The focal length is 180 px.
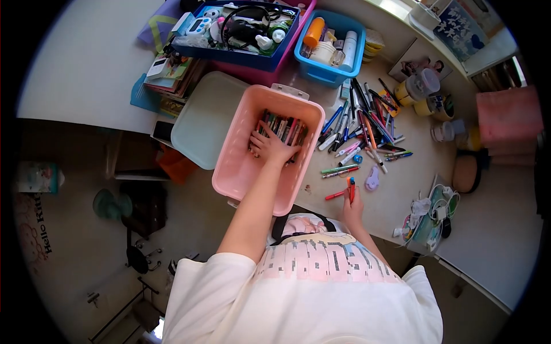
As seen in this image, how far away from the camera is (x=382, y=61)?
55.1cm

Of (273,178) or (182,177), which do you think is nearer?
(273,178)

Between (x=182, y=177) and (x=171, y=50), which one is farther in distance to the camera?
(x=182, y=177)

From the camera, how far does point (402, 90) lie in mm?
503

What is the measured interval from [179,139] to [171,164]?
70.2 centimetres

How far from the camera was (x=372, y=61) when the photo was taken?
0.553 metres

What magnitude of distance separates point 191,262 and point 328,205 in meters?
0.497

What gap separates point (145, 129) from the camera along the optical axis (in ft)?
1.851

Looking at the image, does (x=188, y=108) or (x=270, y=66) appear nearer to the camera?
(x=270, y=66)

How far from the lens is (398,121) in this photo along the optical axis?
570 mm

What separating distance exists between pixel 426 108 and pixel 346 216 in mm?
548

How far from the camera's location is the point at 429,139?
568 millimetres

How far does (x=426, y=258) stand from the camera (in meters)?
1.059

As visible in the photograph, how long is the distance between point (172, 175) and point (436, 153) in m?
1.624

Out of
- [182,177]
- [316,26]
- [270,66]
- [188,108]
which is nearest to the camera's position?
[270,66]

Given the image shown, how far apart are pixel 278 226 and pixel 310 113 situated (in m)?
0.323

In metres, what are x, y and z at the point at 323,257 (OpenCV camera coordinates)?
(0.066, 0.128, 0.242)

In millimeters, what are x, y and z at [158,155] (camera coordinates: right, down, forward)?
(-887, -137, 1051)

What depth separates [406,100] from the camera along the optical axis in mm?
511

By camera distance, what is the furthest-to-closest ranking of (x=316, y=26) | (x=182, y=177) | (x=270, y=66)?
(x=182, y=177), (x=316, y=26), (x=270, y=66)

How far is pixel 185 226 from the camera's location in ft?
4.597

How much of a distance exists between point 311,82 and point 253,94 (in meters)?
0.243

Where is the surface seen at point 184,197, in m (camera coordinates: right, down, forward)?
(-0.828, 0.205, 1.365)
